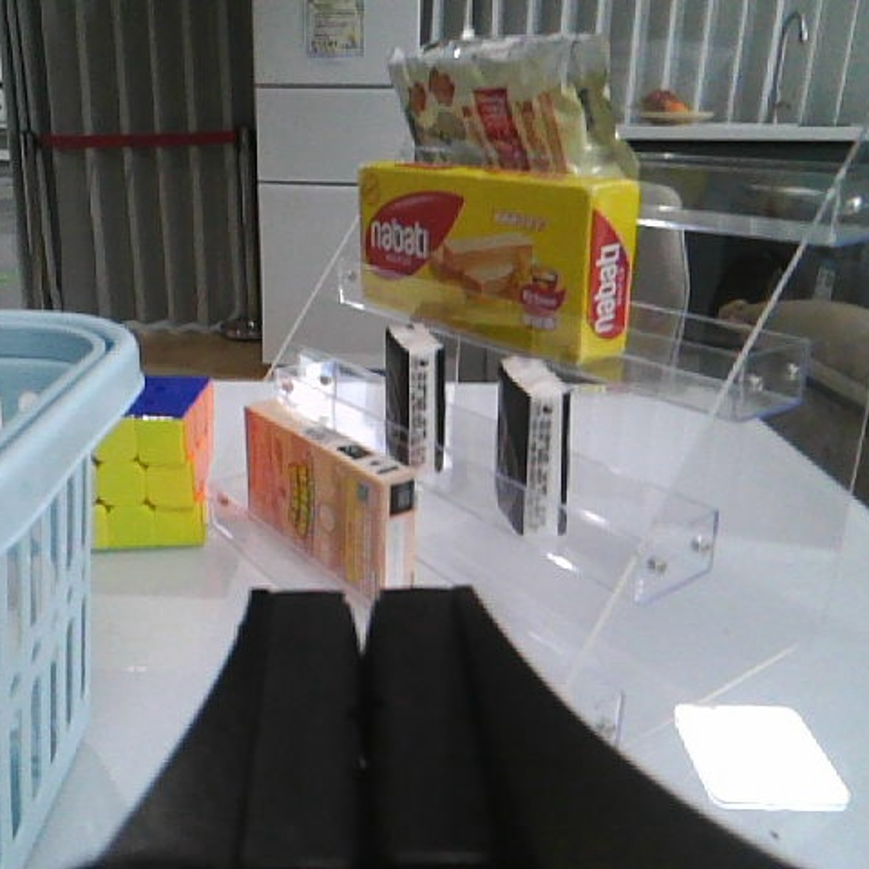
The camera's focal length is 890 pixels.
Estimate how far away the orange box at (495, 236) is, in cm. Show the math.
Physical span ≈ 9.4 cm
Endpoints: (488, 338), (500, 170)
Span in the image = √((500 - 488)² + (338 - 170)²) = 168 px
Depth = focal length × physical span / span in the image = 890 × 9.4 / 168 = 49.8 cm
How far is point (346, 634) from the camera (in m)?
0.102
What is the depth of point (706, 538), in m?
0.402
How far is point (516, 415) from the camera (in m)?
0.431
